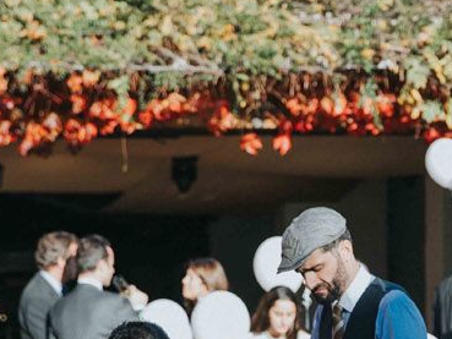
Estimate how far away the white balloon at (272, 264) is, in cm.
1145.3
